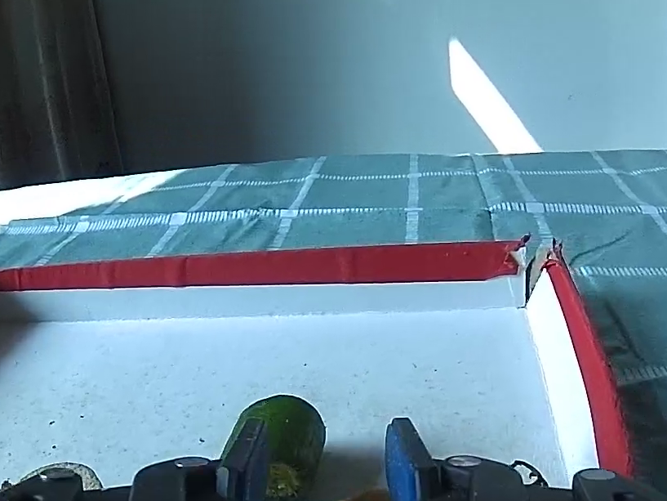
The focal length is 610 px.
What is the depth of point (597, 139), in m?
0.91
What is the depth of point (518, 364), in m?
0.25
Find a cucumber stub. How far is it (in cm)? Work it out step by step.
Pixel: (295, 430)
Edges: (254, 403), (311, 486)
Size in the image = sqrt((311 - 254)^2 + (486 - 403)^2) = 101 px
Real size ≈ 3.3 cm
Distance = focal length * real size / size in the image = 610 * 3.3 / 101 = 19.9 cm
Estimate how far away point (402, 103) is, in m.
1.03
